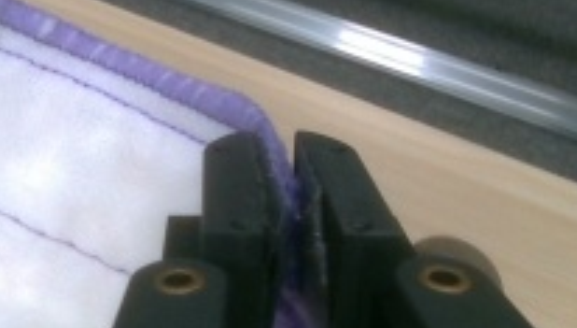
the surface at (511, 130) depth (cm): 116
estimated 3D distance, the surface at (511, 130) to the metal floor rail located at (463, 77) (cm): 13
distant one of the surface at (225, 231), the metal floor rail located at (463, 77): metal floor rail located at (463, 77)
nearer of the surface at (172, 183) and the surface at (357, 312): surface at (357, 312)
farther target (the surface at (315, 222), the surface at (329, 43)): surface at (329, 43)
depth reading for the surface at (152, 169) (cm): 10
